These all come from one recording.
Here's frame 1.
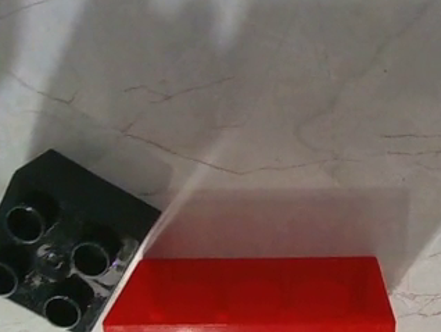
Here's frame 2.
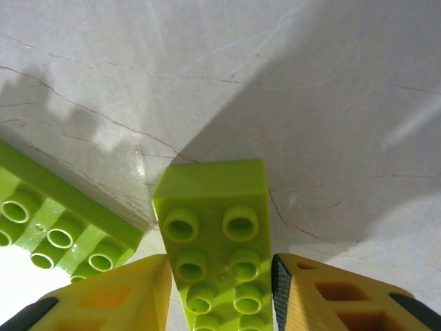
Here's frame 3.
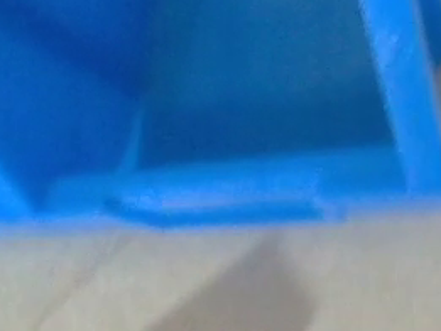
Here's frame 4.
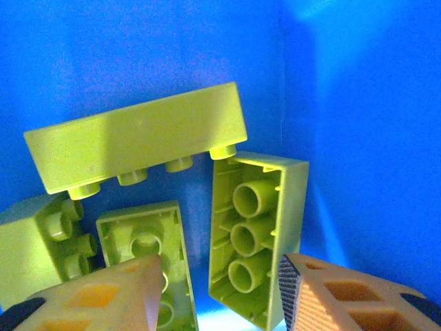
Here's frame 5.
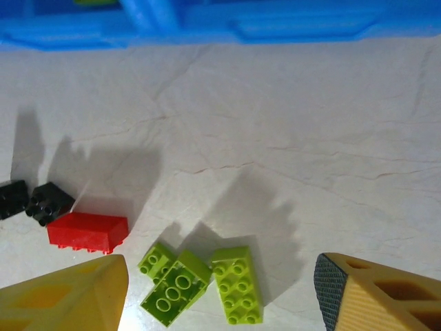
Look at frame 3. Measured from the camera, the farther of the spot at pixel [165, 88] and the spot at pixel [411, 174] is the spot at pixel [165, 88].
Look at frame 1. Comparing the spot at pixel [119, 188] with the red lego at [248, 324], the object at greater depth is the spot at pixel [119, 188].
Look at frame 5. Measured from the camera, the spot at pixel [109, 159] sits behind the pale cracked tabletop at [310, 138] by 45 mm.
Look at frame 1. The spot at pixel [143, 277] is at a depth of 138 mm.
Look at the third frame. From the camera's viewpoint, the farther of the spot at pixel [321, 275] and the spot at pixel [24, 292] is the spot at pixel [24, 292].
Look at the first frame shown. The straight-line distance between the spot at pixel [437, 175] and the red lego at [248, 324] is 60 mm.
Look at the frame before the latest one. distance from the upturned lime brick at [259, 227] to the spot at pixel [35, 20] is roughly 111 mm
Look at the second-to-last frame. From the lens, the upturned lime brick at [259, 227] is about 100 mm away.
